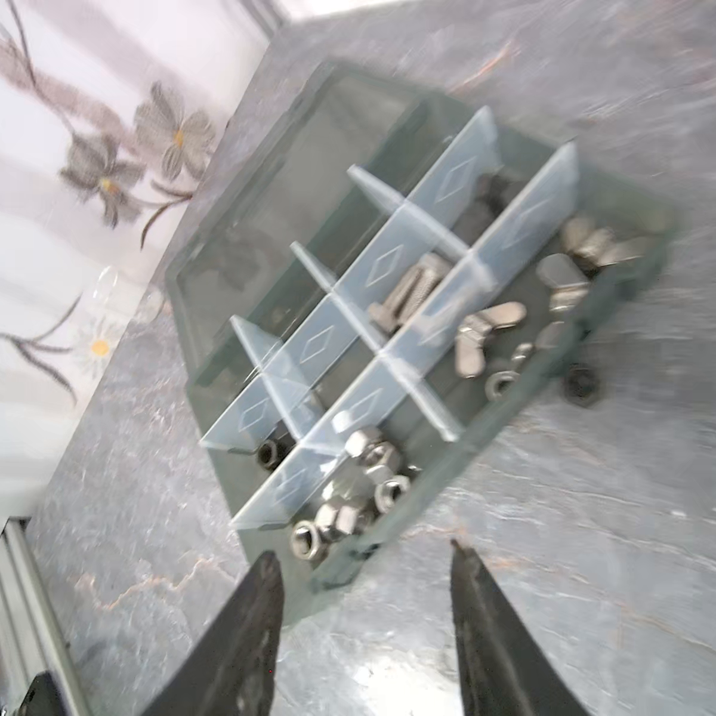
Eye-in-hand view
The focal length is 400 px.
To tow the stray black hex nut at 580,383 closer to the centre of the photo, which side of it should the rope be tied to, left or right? left
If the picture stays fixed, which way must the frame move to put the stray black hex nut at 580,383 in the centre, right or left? right
